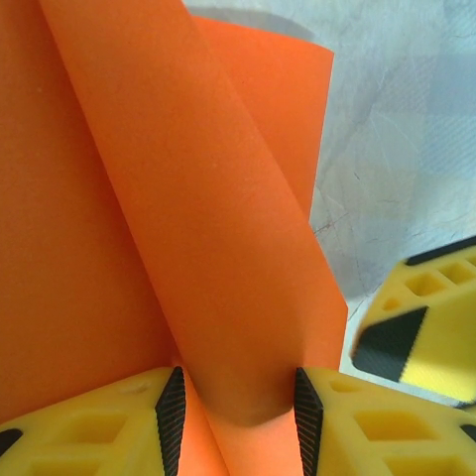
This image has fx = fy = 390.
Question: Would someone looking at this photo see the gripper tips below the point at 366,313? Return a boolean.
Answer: True

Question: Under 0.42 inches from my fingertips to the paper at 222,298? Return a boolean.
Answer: False

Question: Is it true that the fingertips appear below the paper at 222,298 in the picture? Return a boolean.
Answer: True

